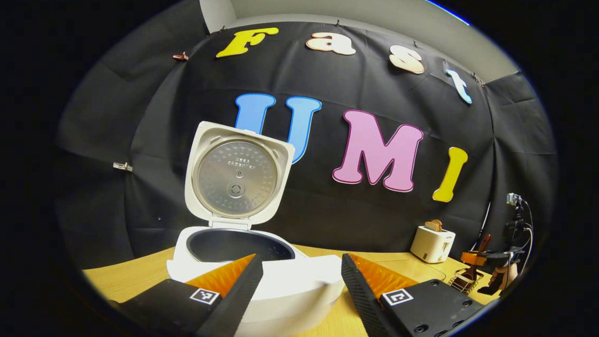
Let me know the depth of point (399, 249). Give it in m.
0.606 m
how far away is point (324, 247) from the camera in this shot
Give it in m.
0.644 m
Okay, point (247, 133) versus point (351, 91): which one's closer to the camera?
Point (247, 133)
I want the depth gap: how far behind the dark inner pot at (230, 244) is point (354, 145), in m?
0.269 m
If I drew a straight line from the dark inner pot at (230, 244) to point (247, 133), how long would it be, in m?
0.270 m
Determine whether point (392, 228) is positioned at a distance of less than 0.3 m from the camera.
No
